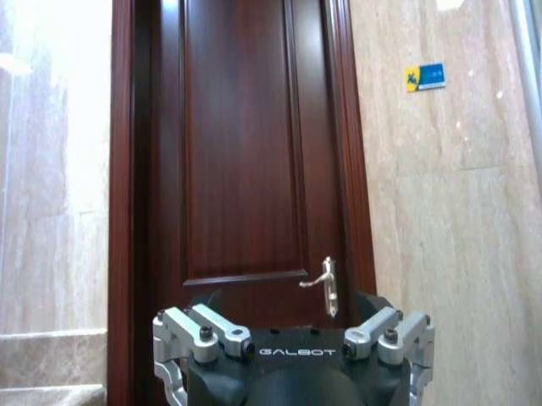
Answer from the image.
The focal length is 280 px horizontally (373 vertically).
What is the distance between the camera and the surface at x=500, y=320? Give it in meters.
0.740

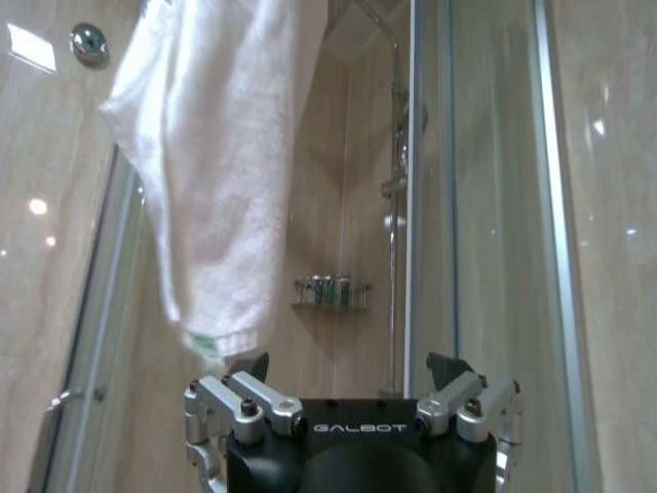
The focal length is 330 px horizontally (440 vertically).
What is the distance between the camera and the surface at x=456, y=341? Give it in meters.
0.771

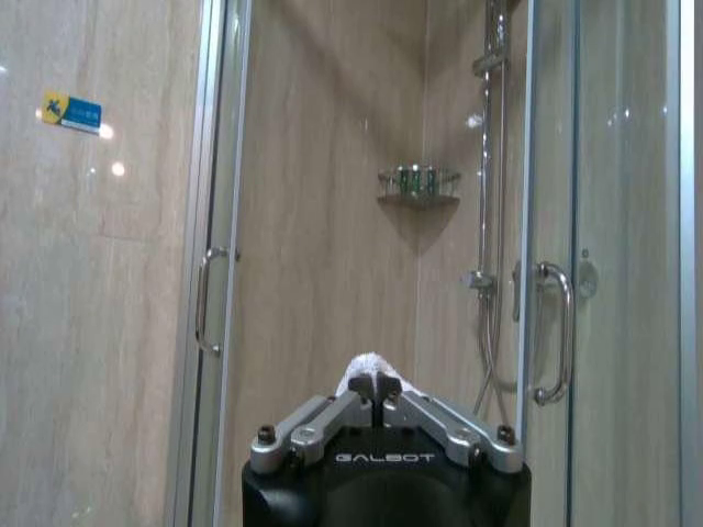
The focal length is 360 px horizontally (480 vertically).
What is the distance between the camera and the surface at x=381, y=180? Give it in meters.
1.330

